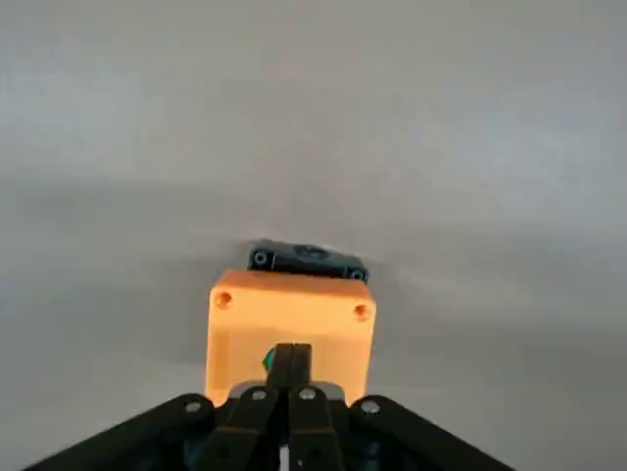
Q: I'd like to know which is nearer the camera: the black block at (309, 259) or point (67, 377). Format: JSON
A: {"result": "black block at (309, 259)"}
Q: Q: distance between the black block at (309, 259) and point (451, 207)? Answer in mm. Format: JSON
A: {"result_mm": 103}
Q: Is point (451, 207) more than 530 mm from where the picture was taken? Format: JSON
A: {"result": false}
Q: Would you say point (352, 46) is behind point (253, 285), depth-wise, from the camera's view? Format: JSON
A: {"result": true}
Q: Report the depth value at point (287, 62). Answer in mm. Format: JSON
A: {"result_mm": 233}
Q: Where along the depth axis is point (120, 169), counting from the camera? Answer in mm. Format: JSON
A: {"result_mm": 241}
